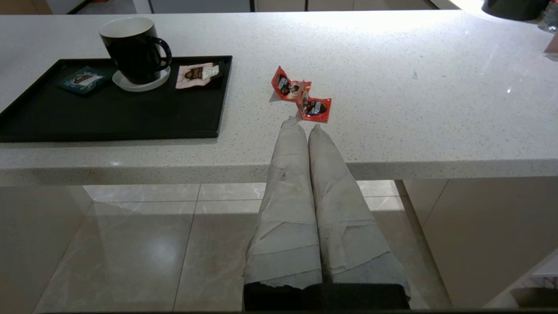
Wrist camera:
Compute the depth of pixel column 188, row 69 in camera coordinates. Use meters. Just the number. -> 0.575
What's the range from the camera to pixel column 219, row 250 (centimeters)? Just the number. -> 131.7
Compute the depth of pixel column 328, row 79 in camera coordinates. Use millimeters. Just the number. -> 559
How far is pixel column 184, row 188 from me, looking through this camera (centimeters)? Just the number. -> 153.8
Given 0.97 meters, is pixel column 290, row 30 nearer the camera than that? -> yes
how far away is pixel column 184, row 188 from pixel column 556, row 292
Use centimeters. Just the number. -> 143.8
